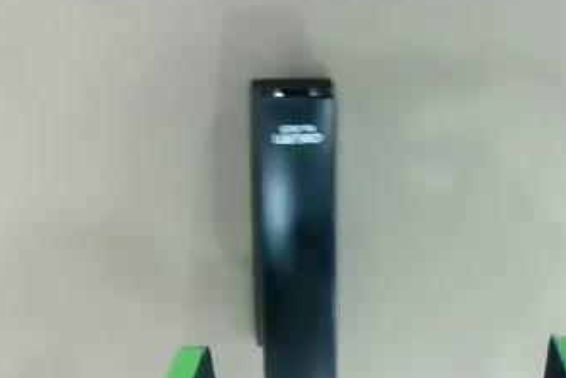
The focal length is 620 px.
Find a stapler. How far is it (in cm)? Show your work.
Location: (295, 253)
Opposite edges: (253, 238), (334, 238)
Apparent span = 334 - 253 = 81 px
True span ≈ 2.9 cm
Depth = focal length * true span / apparent span = 620 * 2.9 / 81 = 22.2 cm
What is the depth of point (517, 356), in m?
0.302
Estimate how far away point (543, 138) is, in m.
0.266
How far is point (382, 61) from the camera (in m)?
0.242
